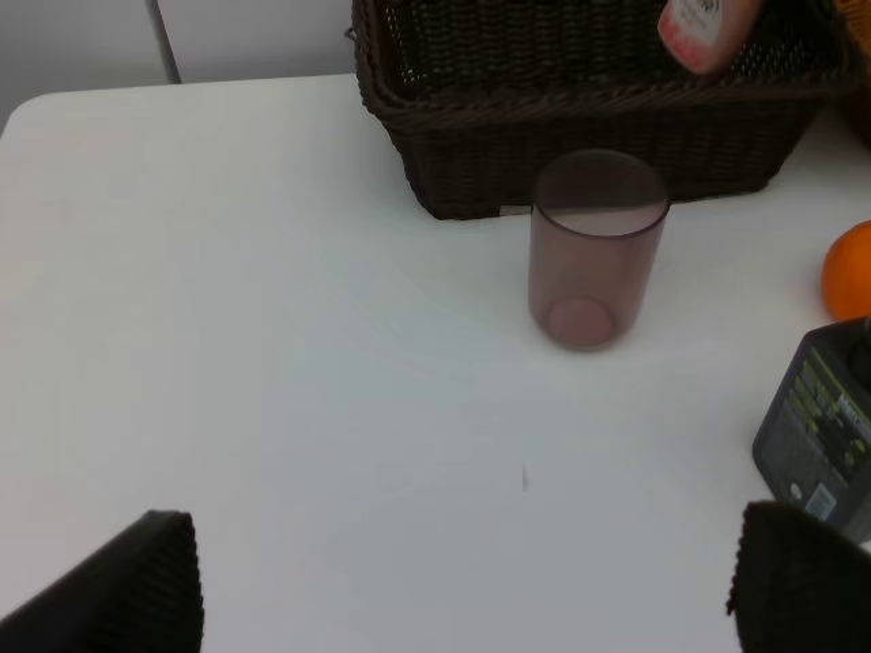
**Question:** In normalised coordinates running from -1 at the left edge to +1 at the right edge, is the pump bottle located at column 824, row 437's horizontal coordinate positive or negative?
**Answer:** positive

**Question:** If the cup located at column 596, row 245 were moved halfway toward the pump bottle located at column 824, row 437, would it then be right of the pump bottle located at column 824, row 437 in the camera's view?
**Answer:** no

